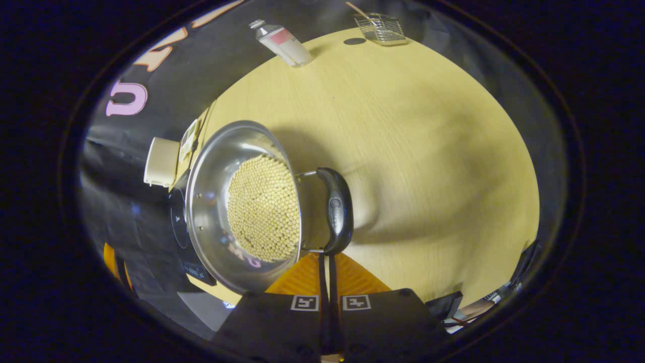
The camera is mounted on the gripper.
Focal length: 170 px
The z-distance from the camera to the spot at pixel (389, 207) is 172 mm.
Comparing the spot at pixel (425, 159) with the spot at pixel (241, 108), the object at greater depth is the spot at pixel (241, 108).
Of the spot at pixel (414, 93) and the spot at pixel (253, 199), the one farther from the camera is the spot at pixel (253, 199).
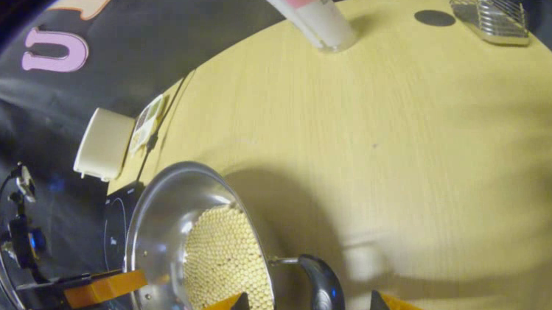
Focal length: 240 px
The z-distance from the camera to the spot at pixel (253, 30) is 451 mm.
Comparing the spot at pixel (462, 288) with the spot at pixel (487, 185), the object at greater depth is the spot at pixel (487, 185).
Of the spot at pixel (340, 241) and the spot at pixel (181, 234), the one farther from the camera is the spot at pixel (181, 234).
